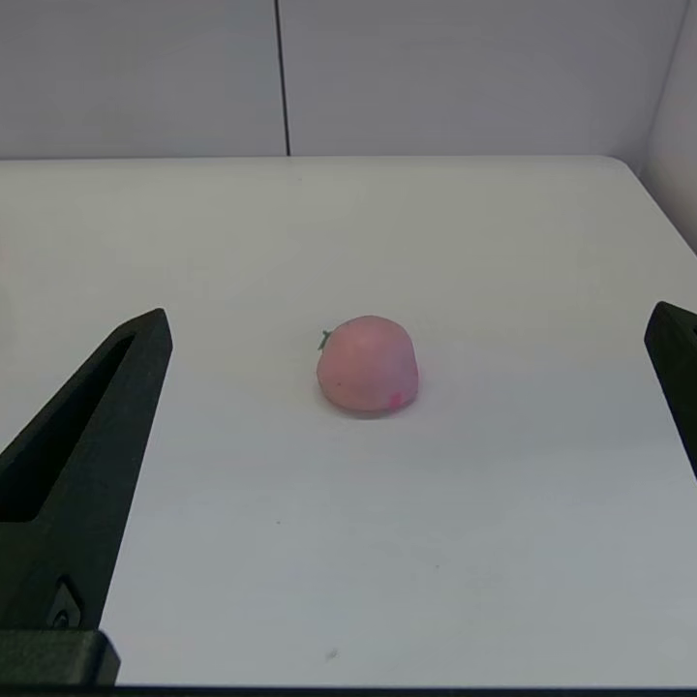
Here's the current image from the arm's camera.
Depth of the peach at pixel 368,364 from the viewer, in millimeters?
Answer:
~340 mm.
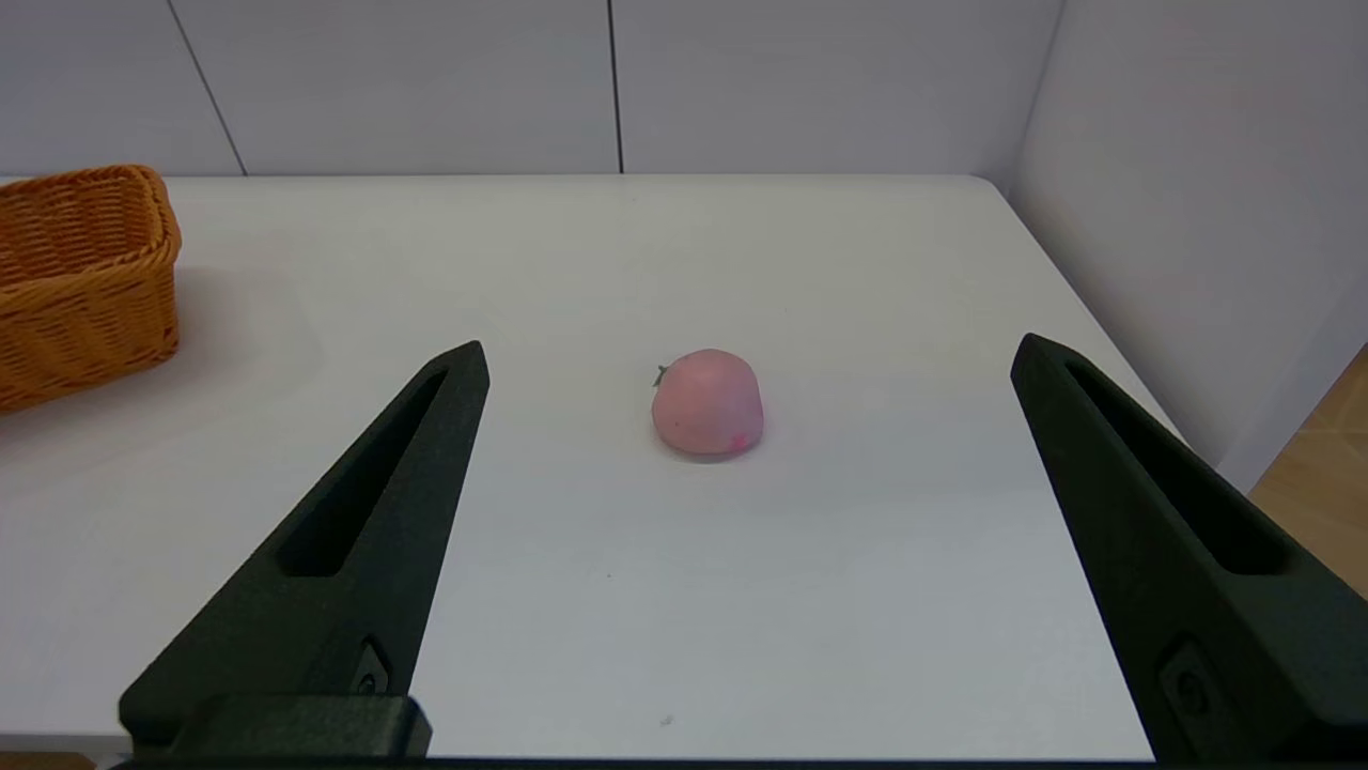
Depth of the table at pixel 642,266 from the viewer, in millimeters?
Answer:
~530 mm.
